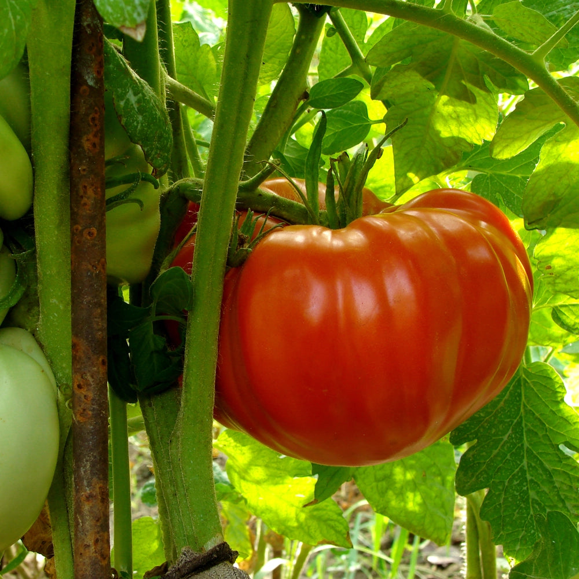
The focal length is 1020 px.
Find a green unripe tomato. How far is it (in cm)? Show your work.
Pixel: (132, 224)
Endpoints: (128, 282), (135, 145)
Span in pixels = sqrt((135 - 128)**2 + (282 - 145)**2) = 137 px
True span ~ 5.2 cm
Depth = focal length * true span / span in pixels = 1020 * 5.2 / 137 = 38.7 cm
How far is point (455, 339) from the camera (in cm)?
37.7
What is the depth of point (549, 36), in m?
0.401
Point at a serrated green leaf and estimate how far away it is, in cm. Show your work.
Pixel: (436, 98)
Endpoints: (433, 174), (438, 30)
Span in pixels = sqrt((438 - 433)**2 + (174 - 30)**2) = 144 px
True span ~ 6.3 cm
Depth = focal length * true span / span in pixels = 1020 * 6.3 / 144 = 44.6 cm
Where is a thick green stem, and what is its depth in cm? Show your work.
Pixel: (121, 484)
Endpoints: (112, 390), (129, 576)
Span in pixels = sqrt((129 - 112)**2 + (576 - 390)**2) = 187 px
True span ~ 7.8 cm
Depth = focal length * true span / span in pixels = 1020 * 7.8 / 187 = 42.5 cm
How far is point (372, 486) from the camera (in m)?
0.507
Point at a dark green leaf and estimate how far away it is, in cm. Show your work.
Pixel: (139, 110)
Endpoints: (105, 39), (167, 168)
Span in pixels = sqrt((167 - 105)**2 + (168 - 39)**2) = 143 px
True span ~ 4.7 cm
Depth = focal length * true span / span in pixels = 1020 * 4.7 / 143 = 33.5 cm
